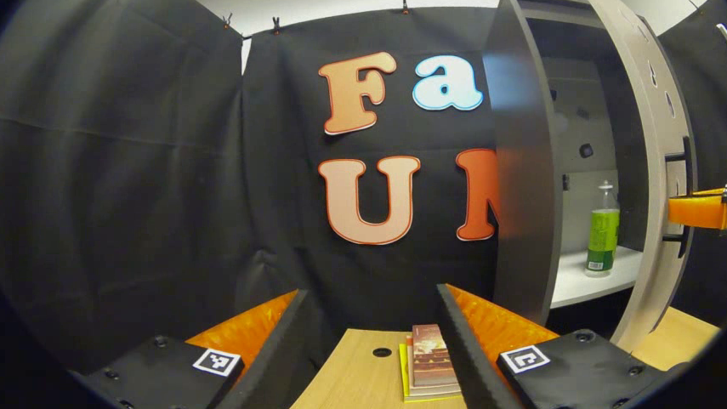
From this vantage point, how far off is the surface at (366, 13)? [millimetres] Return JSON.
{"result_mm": 771}
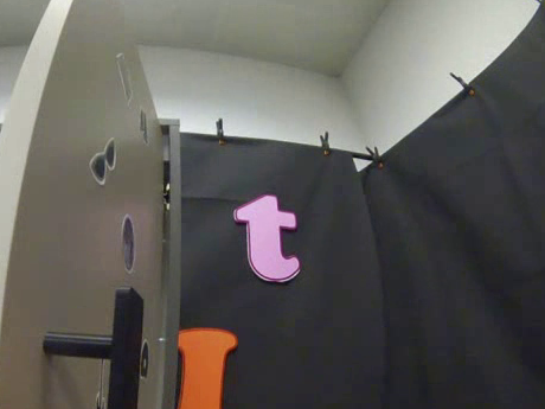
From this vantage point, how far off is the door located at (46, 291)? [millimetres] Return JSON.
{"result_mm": 97}
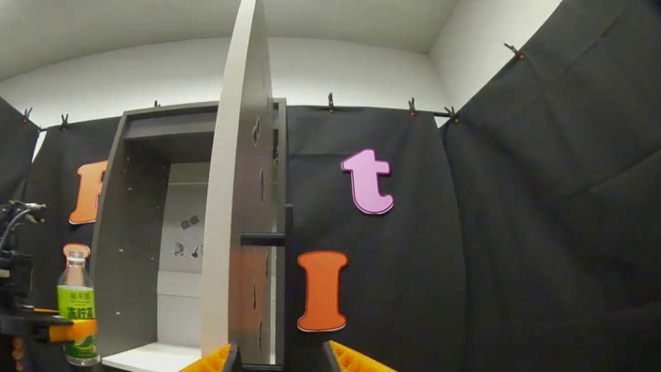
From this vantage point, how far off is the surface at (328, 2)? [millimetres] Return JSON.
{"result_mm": 1513}
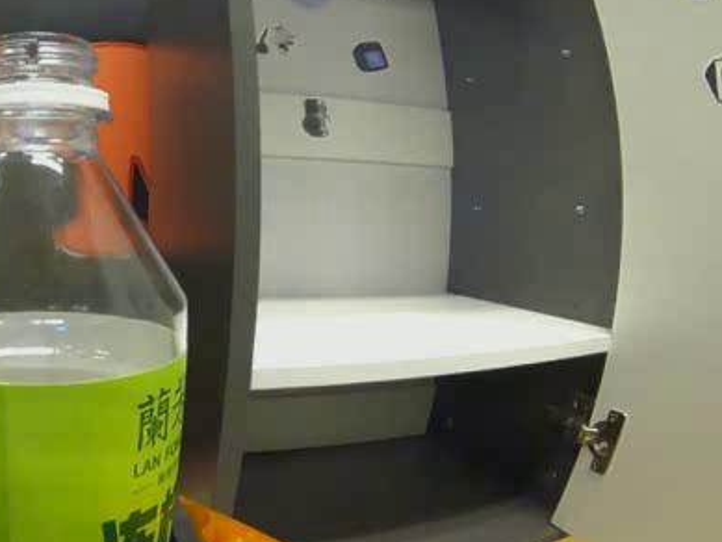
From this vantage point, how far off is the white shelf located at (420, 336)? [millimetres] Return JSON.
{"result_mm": 444}
